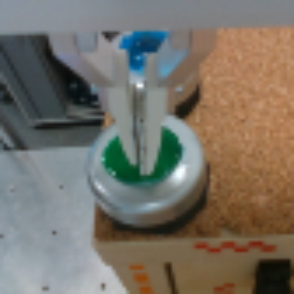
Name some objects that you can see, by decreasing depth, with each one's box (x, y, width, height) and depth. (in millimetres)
- black plastic part: [175, 88, 25, 31]; 261 mm
- black plastic part: [256, 259, 34, 35]; 243 mm
- silver metal bowl: [88, 116, 118, 112]; 196 mm

